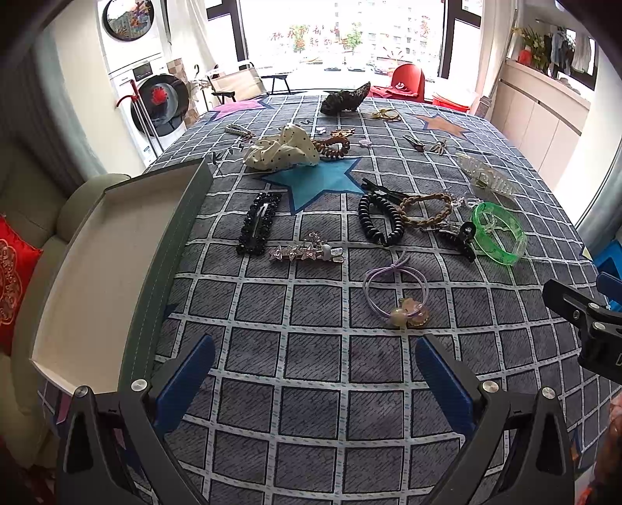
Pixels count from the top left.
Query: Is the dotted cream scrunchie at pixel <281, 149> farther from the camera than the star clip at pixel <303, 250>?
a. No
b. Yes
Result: b. Yes
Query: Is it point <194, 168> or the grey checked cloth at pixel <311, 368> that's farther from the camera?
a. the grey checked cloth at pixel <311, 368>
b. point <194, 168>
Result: b. point <194, 168>
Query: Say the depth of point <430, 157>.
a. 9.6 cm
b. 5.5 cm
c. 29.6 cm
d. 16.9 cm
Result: c. 29.6 cm
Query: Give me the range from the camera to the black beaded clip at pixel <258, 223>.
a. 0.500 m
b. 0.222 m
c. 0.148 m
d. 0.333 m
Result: b. 0.222 m
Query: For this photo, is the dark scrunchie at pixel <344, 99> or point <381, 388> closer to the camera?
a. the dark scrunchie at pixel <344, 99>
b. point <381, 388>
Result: b. point <381, 388>
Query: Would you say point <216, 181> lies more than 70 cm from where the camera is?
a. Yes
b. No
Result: b. No
